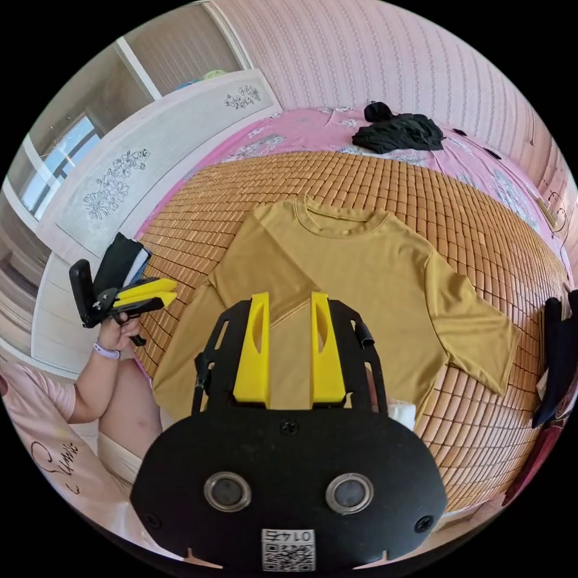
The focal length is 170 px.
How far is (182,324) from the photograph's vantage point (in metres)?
0.320

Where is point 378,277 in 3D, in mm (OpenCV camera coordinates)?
(152, -21, 266)

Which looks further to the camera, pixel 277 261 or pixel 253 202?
pixel 253 202

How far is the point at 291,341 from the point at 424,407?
0.233 metres

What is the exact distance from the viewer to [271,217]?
1.273 feet

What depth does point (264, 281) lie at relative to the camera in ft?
1.030

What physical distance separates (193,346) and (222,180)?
641mm

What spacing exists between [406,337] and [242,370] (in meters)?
0.249

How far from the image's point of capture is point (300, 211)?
0.374 meters

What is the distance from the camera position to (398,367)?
0.653 feet

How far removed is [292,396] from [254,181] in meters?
0.605

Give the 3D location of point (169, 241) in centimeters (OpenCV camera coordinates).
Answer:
(-41.8, -16.9, 50.0)

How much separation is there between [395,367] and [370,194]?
37.9 centimetres

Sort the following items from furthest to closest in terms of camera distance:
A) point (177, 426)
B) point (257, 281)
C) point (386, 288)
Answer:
point (257, 281), point (386, 288), point (177, 426)

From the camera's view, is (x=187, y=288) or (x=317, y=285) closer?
(x=317, y=285)

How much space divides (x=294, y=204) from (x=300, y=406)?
415 mm

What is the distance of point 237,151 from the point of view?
75.2cm

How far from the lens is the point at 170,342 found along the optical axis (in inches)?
12.49

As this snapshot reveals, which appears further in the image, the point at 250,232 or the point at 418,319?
the point at 250,232

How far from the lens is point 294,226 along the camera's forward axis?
358mm

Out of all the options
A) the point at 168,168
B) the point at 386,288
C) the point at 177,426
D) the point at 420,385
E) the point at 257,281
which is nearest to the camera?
the point at 177,426

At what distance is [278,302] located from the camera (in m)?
0.288

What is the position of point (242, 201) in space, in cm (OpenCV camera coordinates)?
(-13.8, -26.0, 46.0)
